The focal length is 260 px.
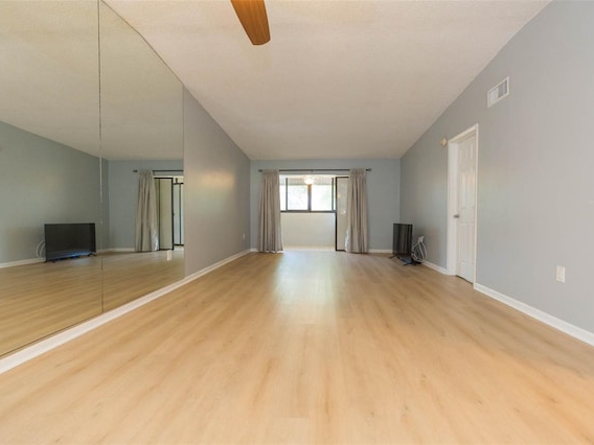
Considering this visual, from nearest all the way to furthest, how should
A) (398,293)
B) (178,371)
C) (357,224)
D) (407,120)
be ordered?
(178,371) < (398,293) < (407,120) < (357,224)

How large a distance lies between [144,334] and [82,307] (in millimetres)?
655

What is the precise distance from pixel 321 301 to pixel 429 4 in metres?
2.68

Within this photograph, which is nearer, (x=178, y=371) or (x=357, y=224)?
(x=178, y=371)

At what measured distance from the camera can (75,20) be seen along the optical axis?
2.08 metres

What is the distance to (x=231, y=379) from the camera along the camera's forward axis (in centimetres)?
136

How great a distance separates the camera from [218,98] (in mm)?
3616

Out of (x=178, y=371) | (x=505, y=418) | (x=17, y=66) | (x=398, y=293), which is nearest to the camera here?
(x=505, y=418)

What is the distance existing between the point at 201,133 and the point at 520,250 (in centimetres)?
402

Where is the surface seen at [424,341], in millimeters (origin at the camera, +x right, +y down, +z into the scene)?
(866, 804, 1740)

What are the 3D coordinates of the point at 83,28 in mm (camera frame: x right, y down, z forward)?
(-1664, -1517, 2111)

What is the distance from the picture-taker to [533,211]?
7.01 ft

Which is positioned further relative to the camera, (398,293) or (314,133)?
(314,133)

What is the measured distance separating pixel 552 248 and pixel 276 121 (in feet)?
12.5

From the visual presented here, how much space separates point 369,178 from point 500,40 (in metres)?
4.30

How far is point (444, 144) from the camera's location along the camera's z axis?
381 cm

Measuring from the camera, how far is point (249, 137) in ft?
16.7

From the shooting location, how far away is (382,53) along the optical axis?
2570 millimetres

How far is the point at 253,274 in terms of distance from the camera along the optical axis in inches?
158

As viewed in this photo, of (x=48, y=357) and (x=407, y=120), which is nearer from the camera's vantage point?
(x=48, y=357)

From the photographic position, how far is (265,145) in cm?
560

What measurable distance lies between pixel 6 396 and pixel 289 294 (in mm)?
2077

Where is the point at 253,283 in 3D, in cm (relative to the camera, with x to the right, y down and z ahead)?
(-55, 79, 340)
